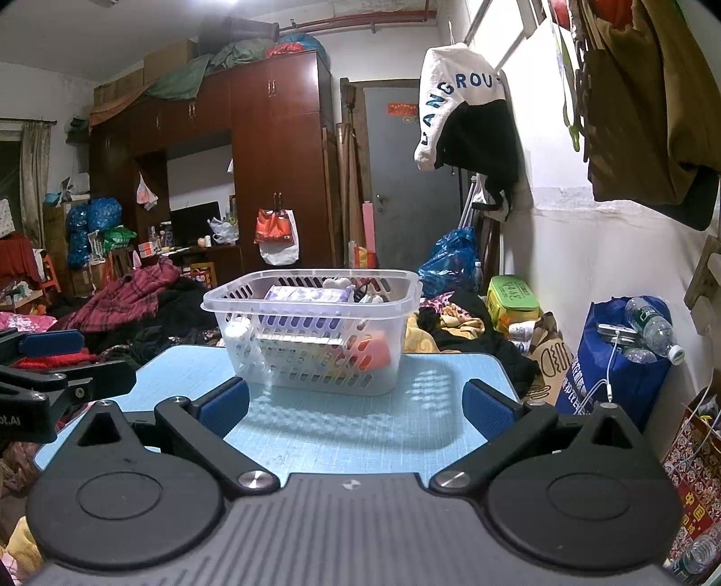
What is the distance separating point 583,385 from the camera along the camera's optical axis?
55.4 centimetres

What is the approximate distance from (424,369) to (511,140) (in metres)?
1.212

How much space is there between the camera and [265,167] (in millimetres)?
2429

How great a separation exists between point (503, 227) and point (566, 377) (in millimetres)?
1077

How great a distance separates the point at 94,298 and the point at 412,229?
92.44 inches

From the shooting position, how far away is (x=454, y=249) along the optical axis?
1.776 metres

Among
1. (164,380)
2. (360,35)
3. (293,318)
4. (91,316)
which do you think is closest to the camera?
(293,318)

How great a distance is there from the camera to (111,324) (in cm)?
109.5

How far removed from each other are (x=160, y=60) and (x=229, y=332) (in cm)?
345.2

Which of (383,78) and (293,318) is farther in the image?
(383,78)

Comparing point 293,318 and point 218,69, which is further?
point 218,69

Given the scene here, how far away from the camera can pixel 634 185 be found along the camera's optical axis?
13.13 inches

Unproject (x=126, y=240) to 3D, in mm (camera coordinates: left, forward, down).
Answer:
(2152, 2562, -583)

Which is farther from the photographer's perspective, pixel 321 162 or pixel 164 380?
pixel 321 162

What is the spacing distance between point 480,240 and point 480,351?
93.4 centimetres

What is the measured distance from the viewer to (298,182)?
243.9 centimetres

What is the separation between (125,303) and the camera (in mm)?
1231

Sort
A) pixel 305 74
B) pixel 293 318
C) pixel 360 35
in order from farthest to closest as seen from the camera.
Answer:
pixel 360 35, pixel 305 74, pixel 293 318

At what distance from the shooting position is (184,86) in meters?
2.243

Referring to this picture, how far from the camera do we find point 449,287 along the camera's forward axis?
5.310 feet

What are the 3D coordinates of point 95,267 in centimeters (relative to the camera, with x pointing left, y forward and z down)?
(240.7, 239.6, -31.9)

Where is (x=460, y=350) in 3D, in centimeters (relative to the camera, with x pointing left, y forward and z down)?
(-32.9, 102.7, 15.0)

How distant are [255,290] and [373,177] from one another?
234.8cm
